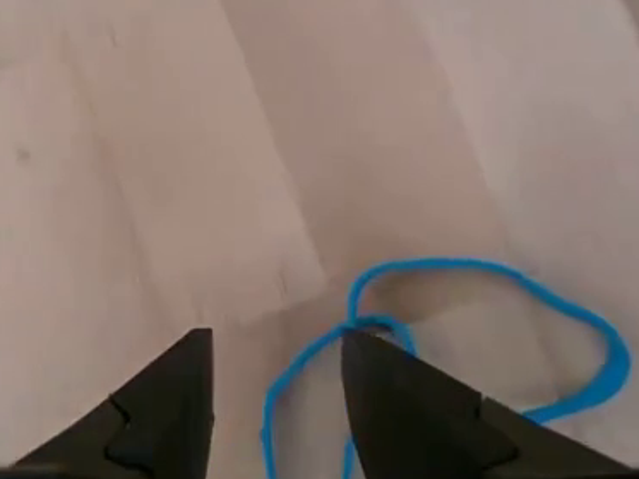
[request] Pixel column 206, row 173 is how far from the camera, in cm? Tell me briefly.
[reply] The camera is separated from pixel column 206, row 173 by 15.5 cm.
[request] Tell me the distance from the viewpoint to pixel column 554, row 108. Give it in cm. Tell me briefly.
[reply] From where the picture was taken, pixel column 554, row 108 is about 15.2 cm away.
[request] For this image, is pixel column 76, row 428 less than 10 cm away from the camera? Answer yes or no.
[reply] yes
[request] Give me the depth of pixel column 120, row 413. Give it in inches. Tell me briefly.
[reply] The depth of pixel column 120, row 413 is 2.6 in.
